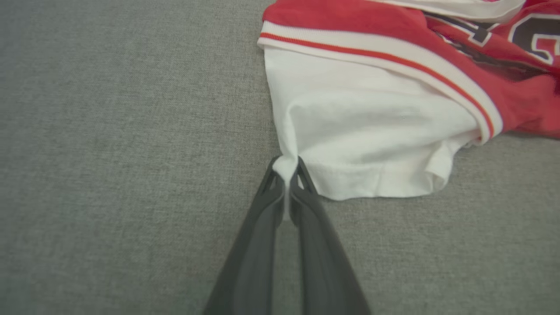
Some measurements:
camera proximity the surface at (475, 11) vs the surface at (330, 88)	The surface at (330, 88).
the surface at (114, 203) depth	98 mm.
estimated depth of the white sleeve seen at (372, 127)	104 mm.
